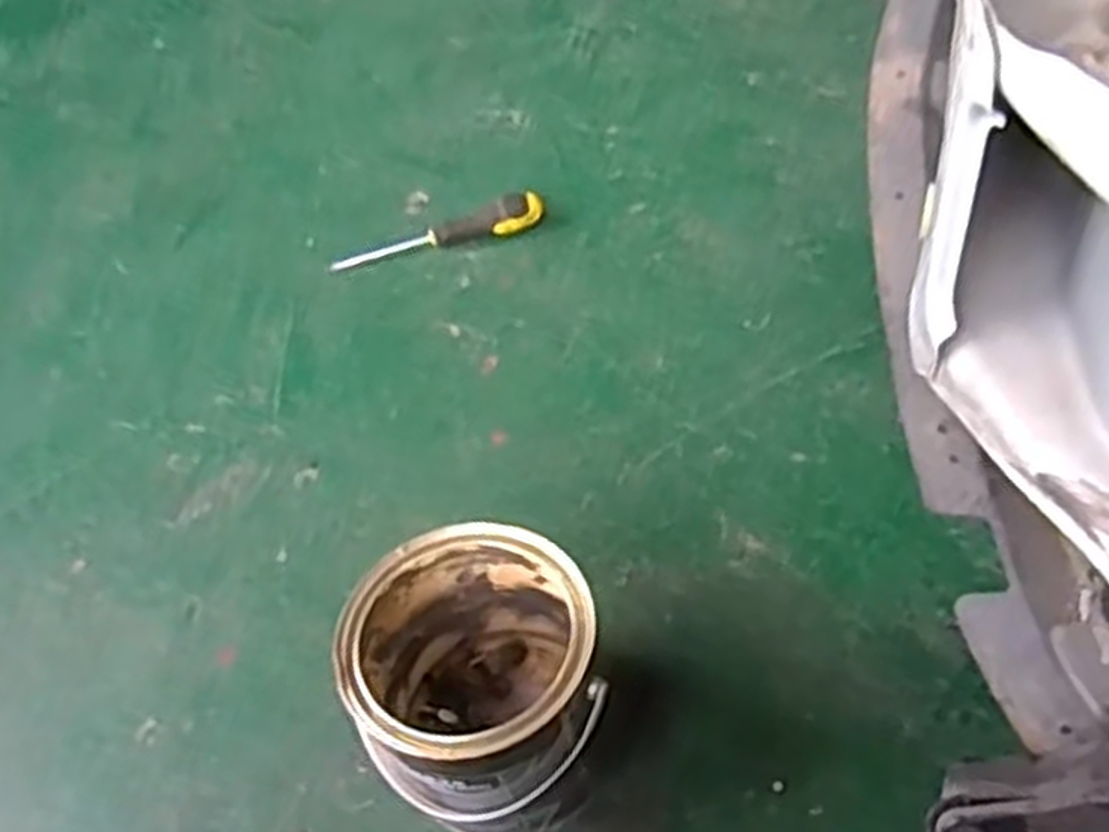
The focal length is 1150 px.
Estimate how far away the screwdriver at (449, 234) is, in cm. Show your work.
Opposite edges: (329, 267), (546, 211)
True size across the view ≈ 21.7 cm
Size in the image = √((546 − 329)² + (267 − 211)²) = 224 px
Depth = focal length × true size / size in the image = 1150 × 21.7 / 224 = 111.4 cm
